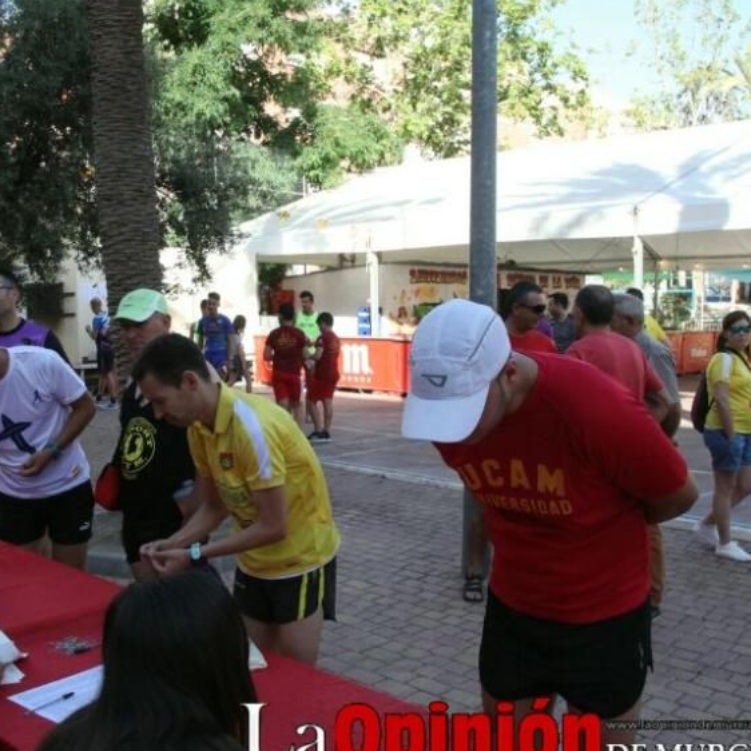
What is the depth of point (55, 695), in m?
2.467
